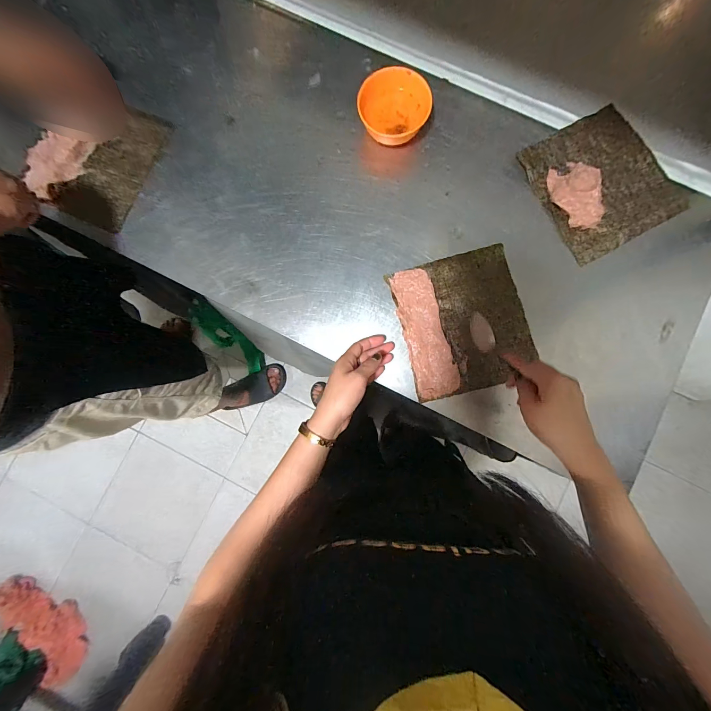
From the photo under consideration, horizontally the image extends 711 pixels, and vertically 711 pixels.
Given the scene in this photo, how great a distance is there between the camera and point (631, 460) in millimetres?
446

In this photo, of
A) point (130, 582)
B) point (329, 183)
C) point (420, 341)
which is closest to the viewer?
point (420, 341)

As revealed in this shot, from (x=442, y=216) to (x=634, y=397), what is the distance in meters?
0.380

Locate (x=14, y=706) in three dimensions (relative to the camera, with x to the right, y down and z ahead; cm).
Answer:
(-116.1, 119.3, 109.2)

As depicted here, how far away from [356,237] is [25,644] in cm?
181.7

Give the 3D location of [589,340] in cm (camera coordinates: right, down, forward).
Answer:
(34.2, -2.2, 46.9)

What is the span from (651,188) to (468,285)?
320mm

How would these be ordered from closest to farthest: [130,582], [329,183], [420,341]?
1. [420,341]
2. [329,183]
3. [130,582]

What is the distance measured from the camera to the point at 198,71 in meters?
0.533

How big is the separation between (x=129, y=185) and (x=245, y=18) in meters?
0.340

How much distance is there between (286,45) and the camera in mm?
527

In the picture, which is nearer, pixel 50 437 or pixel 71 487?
pixel 50 437

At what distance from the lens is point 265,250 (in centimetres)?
50.3

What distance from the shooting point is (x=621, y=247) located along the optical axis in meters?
0.480

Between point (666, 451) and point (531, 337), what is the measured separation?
5.372 ft

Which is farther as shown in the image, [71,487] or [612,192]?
[71,487]

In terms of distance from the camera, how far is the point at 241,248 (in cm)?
50.0

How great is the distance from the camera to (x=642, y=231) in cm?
48.2

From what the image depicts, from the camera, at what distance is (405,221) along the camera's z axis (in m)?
0.500

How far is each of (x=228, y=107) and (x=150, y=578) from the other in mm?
1551

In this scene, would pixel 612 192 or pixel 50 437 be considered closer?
pixel 612 192

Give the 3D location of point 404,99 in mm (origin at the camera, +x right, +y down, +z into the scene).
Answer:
(73, -387, 485)

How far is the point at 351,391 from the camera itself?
15.02 inches
